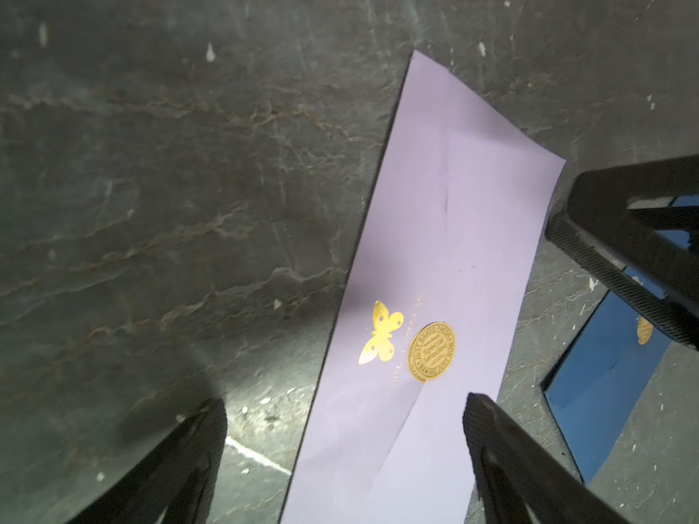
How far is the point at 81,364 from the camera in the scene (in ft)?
0.278

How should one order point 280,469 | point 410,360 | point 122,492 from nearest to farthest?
1. point 122,492
2. point 280,469
3. point 410,360

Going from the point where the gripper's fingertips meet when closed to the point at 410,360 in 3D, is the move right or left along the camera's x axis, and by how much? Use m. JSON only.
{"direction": "right", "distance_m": 0.029}

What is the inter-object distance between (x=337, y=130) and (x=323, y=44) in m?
0.028

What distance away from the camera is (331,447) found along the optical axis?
0.411ft

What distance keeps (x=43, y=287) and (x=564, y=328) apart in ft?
0.816

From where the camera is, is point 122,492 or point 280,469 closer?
point 122,492

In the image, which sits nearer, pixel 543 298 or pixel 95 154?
pixel 95 154

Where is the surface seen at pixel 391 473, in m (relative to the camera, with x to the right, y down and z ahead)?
(0.019, 0.093, 0.142)

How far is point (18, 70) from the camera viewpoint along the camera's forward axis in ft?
0.232

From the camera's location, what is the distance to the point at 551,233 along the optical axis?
167 millimetres

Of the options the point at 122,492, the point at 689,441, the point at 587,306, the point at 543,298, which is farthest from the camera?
the point at 689,441

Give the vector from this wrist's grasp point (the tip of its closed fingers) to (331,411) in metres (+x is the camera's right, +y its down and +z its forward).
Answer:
(-0.006, 0.011, 0.026)

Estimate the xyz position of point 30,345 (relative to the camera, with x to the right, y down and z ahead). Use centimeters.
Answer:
(-8.7, 2.1, 7.9)

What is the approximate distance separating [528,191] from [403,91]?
0.090 m

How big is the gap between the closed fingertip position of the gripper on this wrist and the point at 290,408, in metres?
0.029

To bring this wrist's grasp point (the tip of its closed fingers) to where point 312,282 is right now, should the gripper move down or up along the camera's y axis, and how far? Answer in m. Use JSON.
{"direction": "up", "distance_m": 0.040}

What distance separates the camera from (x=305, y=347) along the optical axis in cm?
11.4

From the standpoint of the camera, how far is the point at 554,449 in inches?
7.96

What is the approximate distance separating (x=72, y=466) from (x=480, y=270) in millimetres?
169

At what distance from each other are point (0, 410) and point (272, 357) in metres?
0.072

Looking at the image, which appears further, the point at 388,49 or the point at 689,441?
the point at 689,441

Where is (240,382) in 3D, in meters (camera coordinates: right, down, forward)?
(-0.039, 0.040, 0.105)

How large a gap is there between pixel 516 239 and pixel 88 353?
186mm

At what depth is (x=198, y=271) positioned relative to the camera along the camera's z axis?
9.5 centimetres

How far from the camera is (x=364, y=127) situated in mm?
113

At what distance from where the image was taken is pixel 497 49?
0.137 meters
